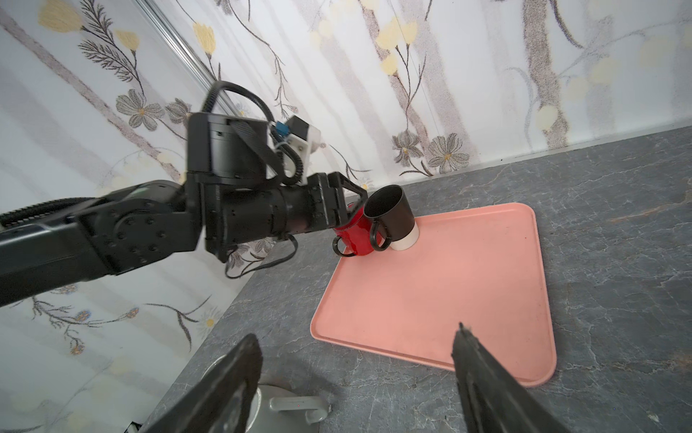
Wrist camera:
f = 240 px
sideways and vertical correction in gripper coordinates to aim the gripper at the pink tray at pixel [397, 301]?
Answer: Right: 3.0 in / down: 9.3 in
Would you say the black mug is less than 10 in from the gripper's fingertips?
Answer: No
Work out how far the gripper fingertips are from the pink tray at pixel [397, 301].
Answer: Approximately 13.8 in
